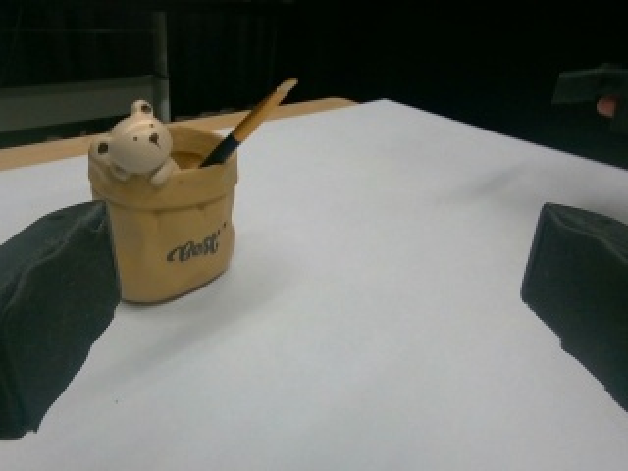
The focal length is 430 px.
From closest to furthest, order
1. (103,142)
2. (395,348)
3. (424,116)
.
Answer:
1. (103,142)
2. (395,348)
3. (424,116)

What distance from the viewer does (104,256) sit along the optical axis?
0.08 m

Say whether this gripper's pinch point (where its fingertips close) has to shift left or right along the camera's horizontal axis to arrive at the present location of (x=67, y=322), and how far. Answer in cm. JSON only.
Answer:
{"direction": "left", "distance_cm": 4.0}

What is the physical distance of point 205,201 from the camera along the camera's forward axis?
0.22m

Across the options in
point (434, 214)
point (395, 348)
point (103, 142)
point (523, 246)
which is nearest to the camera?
point (103, 142)

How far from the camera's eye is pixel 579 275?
0.08 metres

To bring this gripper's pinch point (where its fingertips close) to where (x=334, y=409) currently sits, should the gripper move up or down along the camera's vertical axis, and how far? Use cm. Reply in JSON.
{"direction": "down", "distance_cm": 8.2}

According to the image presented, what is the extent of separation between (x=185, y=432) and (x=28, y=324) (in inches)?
5.08

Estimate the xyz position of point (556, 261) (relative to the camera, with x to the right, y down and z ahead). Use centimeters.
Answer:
(4.6, 0.5, 8.3)

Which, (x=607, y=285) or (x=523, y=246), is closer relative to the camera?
(x=607, y=285)

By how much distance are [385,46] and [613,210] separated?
1009 millimetres

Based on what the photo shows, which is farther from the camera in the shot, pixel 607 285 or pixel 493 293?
pixel 493 293

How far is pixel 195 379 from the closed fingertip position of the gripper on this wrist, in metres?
0.12

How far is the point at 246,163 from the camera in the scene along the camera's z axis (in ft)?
1.40

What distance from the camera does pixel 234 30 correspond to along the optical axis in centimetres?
242.3

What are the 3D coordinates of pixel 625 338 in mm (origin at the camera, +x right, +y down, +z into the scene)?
(50, 17, 71)

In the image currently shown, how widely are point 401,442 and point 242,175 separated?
281 millimetres

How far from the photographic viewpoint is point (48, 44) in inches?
60.05

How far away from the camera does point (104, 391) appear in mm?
180

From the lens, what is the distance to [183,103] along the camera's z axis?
2.41m

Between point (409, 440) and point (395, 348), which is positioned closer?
point (409, 440)

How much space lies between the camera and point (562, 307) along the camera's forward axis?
8.2 centimetres

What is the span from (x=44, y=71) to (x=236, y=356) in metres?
1.81

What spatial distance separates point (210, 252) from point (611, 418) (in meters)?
0.22

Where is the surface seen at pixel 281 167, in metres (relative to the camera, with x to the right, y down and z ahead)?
(-0.033, -0.068, 0.429)

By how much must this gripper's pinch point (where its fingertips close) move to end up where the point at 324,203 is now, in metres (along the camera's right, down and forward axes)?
(0.010, -0.023, 0.263)

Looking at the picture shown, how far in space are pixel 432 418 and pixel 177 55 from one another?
2.44 metres
